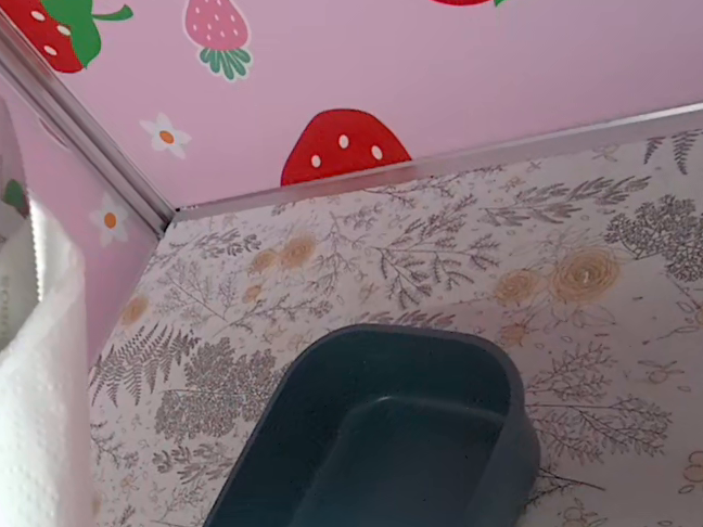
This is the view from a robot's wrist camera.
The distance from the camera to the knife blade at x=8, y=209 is five inches.
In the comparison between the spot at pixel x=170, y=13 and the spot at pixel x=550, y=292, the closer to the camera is the spot at pixel x=550, y=292.
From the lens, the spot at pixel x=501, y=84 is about twenty-five inches away.
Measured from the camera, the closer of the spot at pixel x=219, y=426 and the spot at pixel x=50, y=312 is the spot at pixel x=50, y=312.
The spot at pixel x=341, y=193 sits twenty-nine inches from the camera.
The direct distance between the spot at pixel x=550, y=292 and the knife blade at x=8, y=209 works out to eighteen inches.
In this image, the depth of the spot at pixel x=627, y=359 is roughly nineteen inches.
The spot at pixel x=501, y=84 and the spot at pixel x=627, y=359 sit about ten inches from each other.
